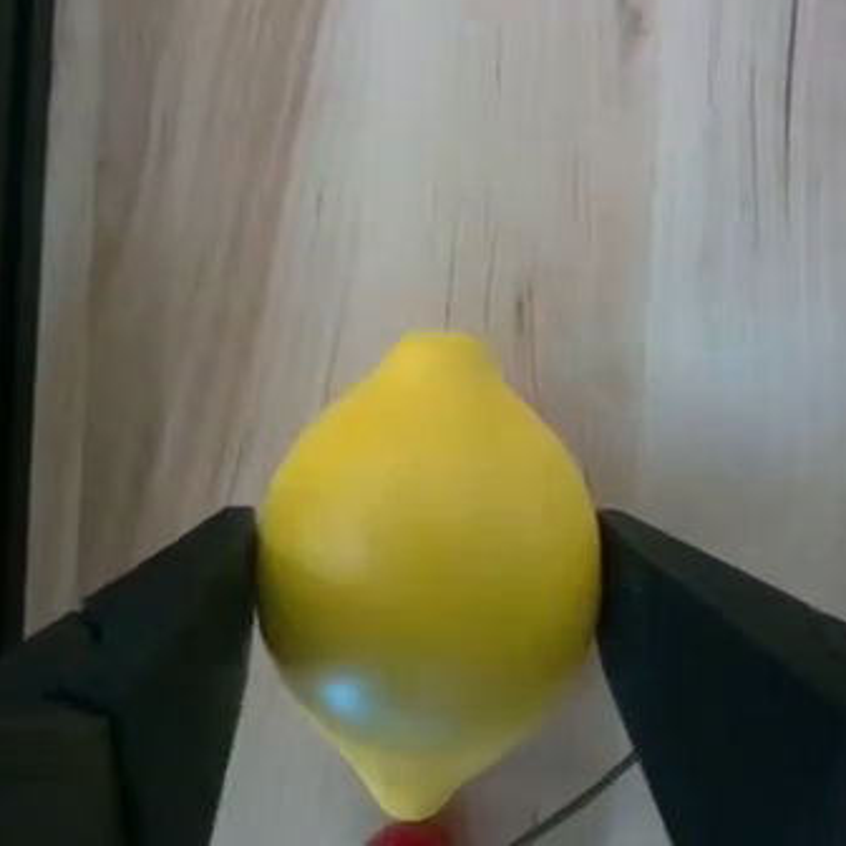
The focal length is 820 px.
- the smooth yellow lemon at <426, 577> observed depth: 3.5 in
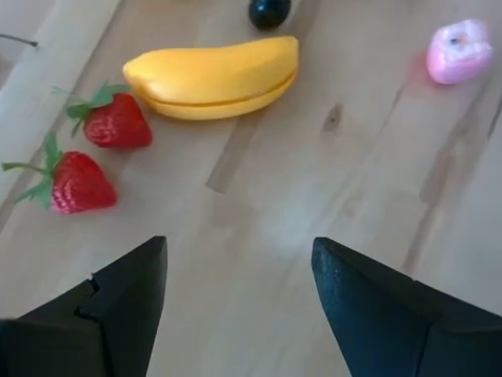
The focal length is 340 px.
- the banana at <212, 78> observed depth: 6.5 in
